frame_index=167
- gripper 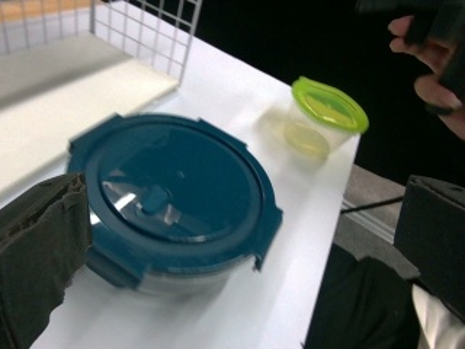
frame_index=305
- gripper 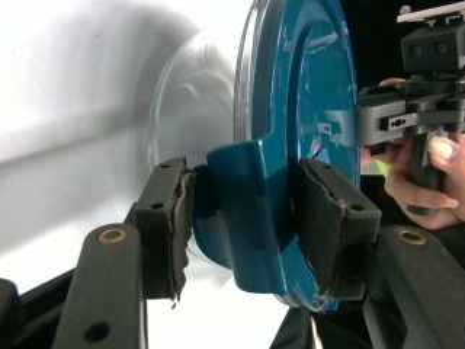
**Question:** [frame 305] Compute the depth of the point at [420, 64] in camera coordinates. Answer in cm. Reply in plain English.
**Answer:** Roughly 24.9 cm.

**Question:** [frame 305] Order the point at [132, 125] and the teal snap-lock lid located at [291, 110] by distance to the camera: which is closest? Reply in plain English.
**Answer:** Closer: the teal snap-lock lid located at [291, 110]

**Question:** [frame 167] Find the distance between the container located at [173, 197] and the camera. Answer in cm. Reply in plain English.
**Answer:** About 20.9 cm.

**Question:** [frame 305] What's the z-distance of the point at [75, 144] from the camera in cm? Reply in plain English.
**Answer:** Approximately 12.3 cm.

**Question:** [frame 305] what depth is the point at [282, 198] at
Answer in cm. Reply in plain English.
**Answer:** I'd say 9.4 cm.

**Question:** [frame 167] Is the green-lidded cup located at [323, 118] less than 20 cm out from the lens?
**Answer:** No

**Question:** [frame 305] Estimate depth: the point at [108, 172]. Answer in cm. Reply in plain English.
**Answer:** About 13.4 cm from the camera.

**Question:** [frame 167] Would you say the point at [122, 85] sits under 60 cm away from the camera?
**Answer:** Yes

